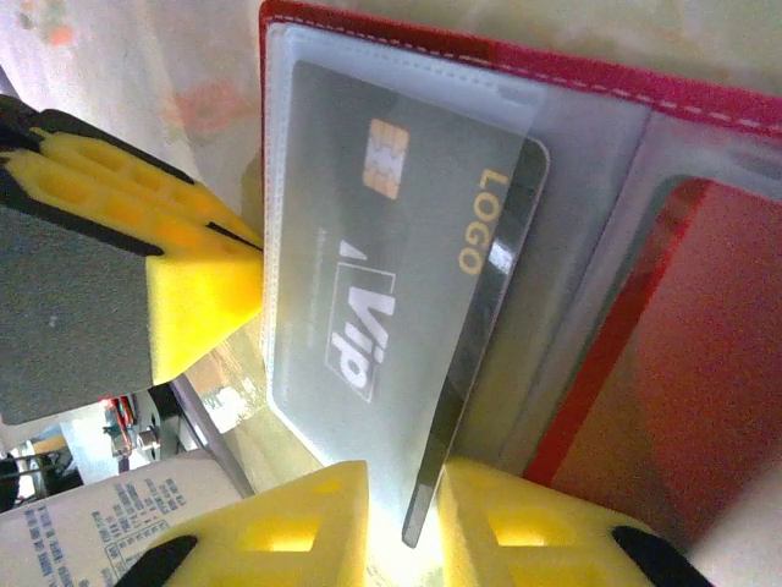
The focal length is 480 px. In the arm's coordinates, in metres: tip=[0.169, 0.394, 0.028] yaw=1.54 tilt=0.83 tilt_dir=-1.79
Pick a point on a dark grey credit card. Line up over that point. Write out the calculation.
Dark grey credit card: at (403, 283)
Going straight down, the gripper lands at: (411, 475)
Offset right in the picture ≈ 0.000 m
Offset up in the picture ≈ 0.039 m
Picture right, in the arm's axes = (cos(yaw), sin(yaw)) = (cos(1.54), sin(1.54)) = (0.031, 1.000)
Picture up, in the arm's axes = (-sin(yaw), cos(yaw)) = (-1.000, 0.031)
Move = offset right × picture right + offset up × picture up = 0.000 × (0.031, 1.000) + 0.039 × (-1.000, 0.031) = (-0.039, 0.001) m
Goal = tip + move = (0.169, 0.394) + (-0.039, 0.001) = (0.130, 0.395) m
Length of the move = √((-0.039)² + 0.001²) = 0.039 m
Already lined up (within 0.02 m)? 0.039 ≥ 0.02, so no
